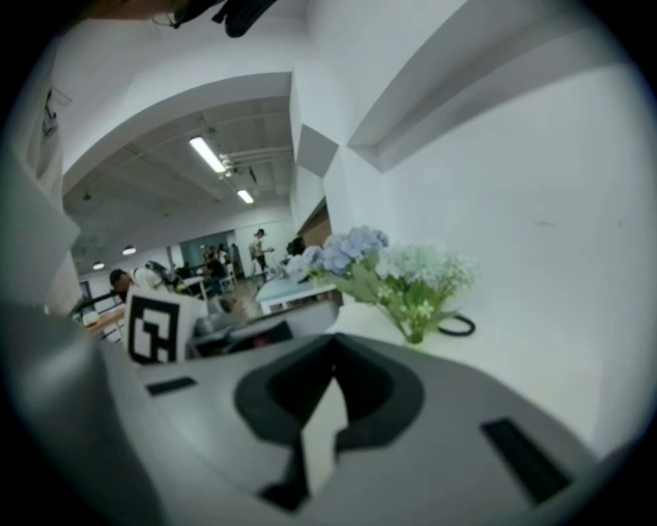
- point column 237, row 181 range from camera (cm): 337
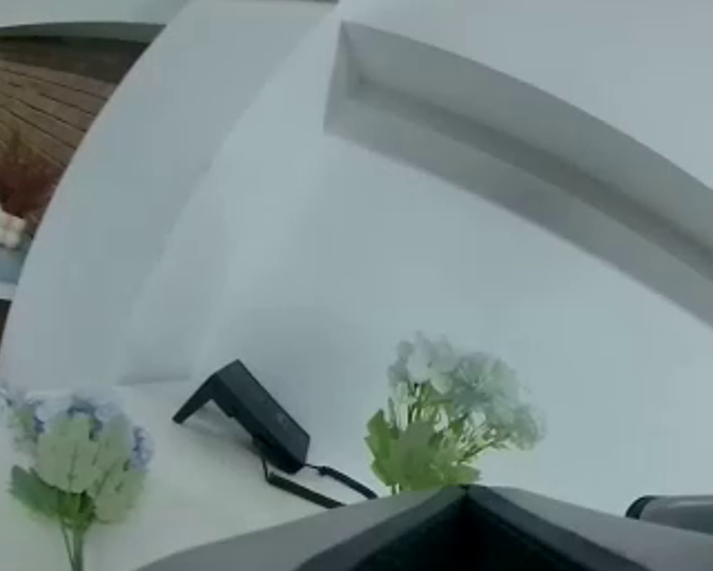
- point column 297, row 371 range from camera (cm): 62
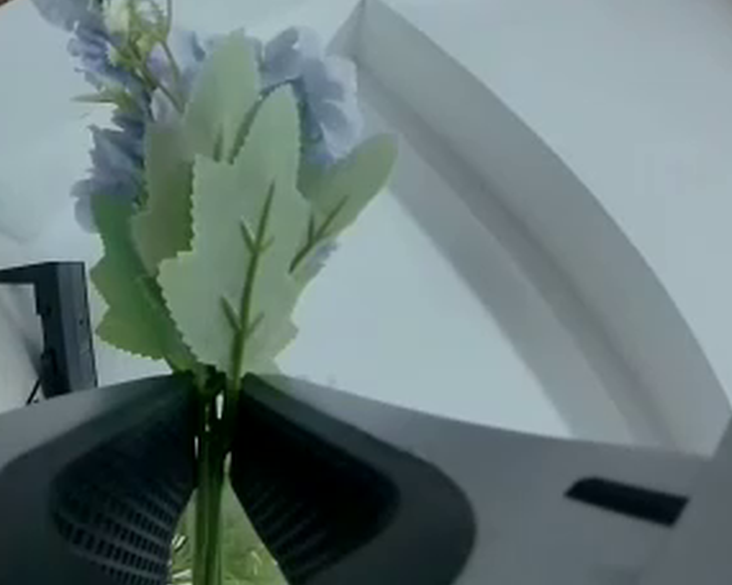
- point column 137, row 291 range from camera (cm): 9
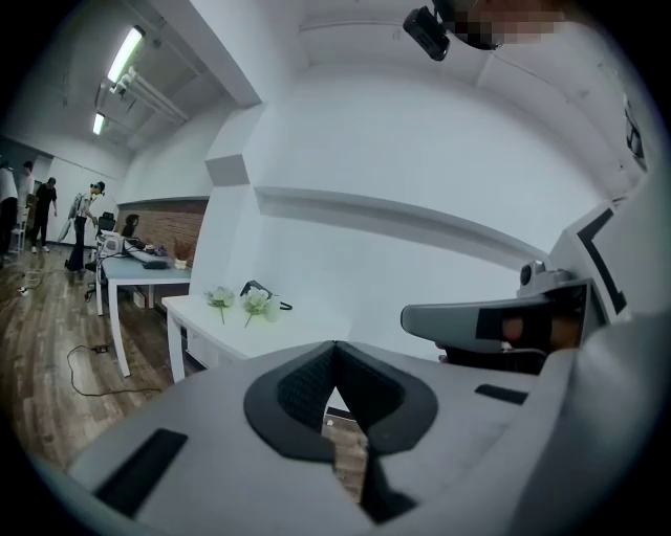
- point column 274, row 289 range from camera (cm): 103
